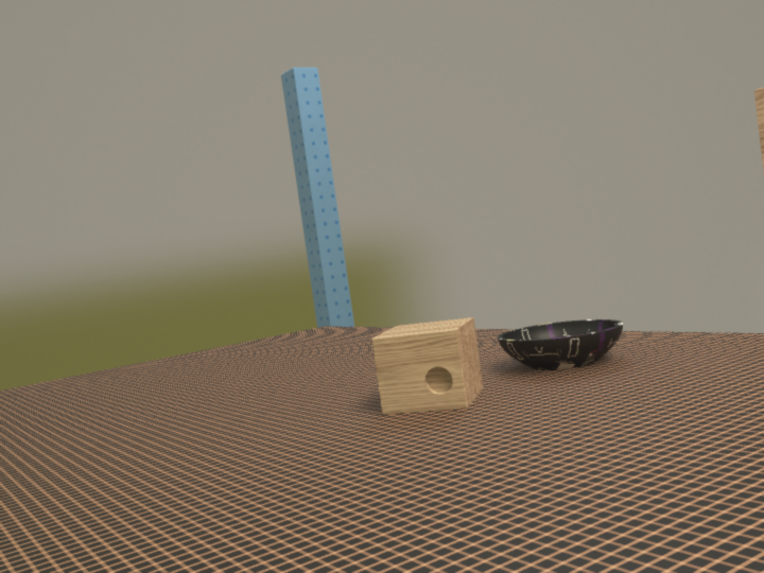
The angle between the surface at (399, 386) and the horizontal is 90 degrees.
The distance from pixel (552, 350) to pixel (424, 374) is 5.4 inches.
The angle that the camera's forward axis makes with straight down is 87 degrees.
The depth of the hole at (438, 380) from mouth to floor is 0.2 inches.
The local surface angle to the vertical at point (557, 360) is 49 degrees.
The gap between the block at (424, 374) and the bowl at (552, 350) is 1.8 inches.
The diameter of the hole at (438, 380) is 0.9 inches.
